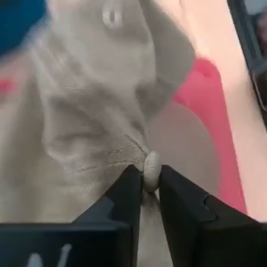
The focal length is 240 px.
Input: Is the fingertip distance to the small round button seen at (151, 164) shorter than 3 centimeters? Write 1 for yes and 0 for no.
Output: 1
